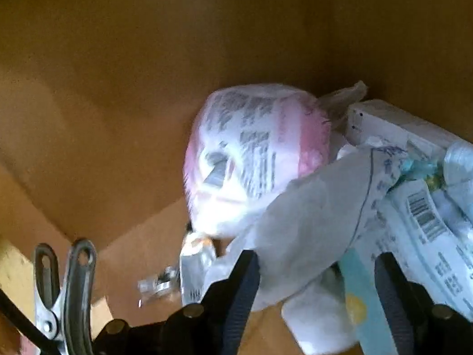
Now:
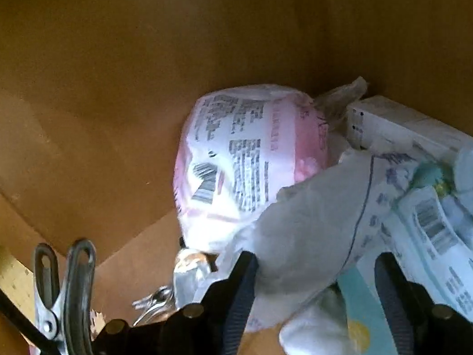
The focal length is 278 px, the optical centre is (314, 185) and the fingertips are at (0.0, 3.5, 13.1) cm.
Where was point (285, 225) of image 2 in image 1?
[289, 214]
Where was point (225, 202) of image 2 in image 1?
[234, 187]
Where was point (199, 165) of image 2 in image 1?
[210, 153]
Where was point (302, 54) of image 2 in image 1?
[303, 53]
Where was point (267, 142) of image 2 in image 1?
[275, 135]
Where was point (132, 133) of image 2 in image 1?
[145, 121]
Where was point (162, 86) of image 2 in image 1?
[177, 80]
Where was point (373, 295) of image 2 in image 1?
[371, 282]
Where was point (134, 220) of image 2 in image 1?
[144, 204]
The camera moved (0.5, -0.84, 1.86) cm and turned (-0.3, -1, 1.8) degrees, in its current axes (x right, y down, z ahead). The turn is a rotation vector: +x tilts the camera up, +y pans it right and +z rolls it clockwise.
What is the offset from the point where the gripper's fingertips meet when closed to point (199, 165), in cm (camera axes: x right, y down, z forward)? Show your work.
In image 1: (210, 153)
Lens distortion: too large to triangulate
Depth ≈ 18.2 cm
Right of the camera ≈ -8.0 cm
Down from the camera ≈ -1.4 cm
From the fingertips = (right, down, depth) - fingertips = (-8.0, -1.4, 18.2) - (0.0, 3.5, 13.1) = (-8.0, -4.9, 5.1) cm
Would the fingertips close on that exact spot? no
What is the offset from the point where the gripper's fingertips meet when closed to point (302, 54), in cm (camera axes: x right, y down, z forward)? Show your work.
In image 1: (303, 53)
Lens distortion: too large to triangulate
Depth ≈ 27.3 cm
Right of the camera ≈ -1.2 cm
Down from the camera ≈ -13.9 cm
From the fingertips = (right, down, depth) - fingertips = (-1.2, -13.9, 27.3) - (0.0, 3.5, 13.1) = (-1.2, -17.4, 14.2) cm
Would the fingertips close on that exact spot? no
